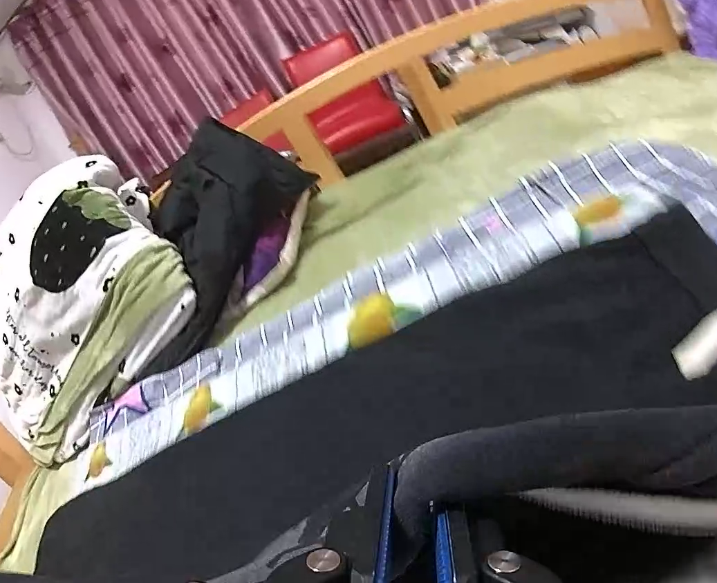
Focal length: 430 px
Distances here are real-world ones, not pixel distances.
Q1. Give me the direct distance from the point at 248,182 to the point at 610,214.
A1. 0.532 m

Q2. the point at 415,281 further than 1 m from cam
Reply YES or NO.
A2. NO

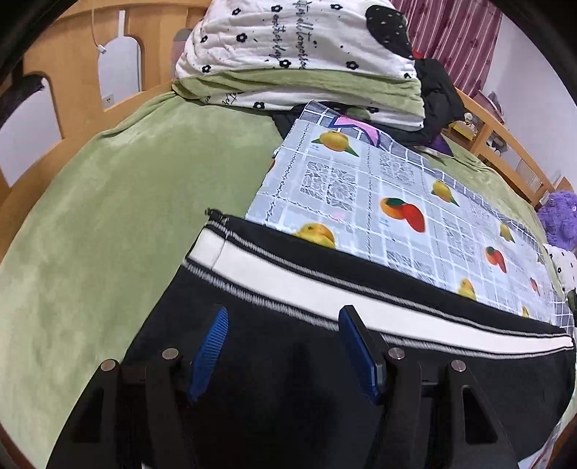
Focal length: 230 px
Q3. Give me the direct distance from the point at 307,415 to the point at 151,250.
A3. 0.202 m

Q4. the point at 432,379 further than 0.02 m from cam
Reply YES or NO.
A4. YES

